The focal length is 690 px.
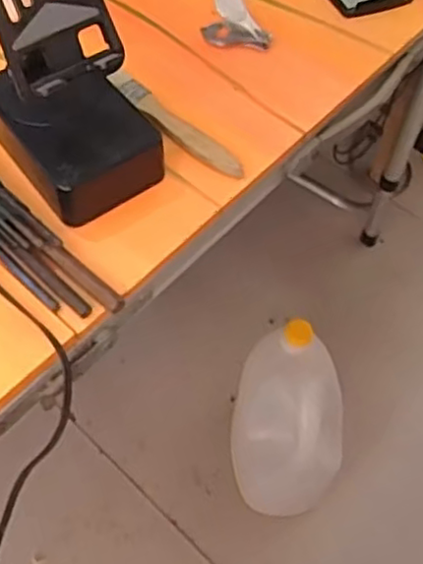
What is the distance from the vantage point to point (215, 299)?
1031 mm

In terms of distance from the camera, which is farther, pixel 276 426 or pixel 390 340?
pixel 390 340

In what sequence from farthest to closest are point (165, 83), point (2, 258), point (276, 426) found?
1. point (276, 426)
2. point (165, 83)
3. point (2, 258)

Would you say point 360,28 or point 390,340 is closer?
point 360,28

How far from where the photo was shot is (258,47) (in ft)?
1.693

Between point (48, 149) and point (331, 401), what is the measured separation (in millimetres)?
449

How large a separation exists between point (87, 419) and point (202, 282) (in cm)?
25.5

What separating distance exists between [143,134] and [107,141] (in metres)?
0.023

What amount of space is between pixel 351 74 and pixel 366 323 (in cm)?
60.2

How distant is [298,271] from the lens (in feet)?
3.541

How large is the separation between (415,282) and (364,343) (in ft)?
0.399

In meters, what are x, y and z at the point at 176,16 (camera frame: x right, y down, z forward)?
(-0.028, -0.214, 0.539)

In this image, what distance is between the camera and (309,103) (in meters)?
0.489

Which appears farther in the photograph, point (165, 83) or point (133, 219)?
point (165, 83)

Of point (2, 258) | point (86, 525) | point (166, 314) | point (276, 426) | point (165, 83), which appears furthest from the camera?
point (166, 314)

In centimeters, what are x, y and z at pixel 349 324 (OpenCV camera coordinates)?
(20.4, 6.0, 105.6)

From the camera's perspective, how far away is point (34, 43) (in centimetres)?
36.7

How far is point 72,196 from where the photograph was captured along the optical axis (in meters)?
0.408

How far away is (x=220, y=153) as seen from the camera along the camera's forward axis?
0.454 m

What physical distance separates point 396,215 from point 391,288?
116 millimetres

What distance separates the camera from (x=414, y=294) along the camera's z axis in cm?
105.6

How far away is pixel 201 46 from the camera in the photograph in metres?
0.522

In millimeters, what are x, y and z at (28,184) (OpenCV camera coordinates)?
(-121, -64, 445)
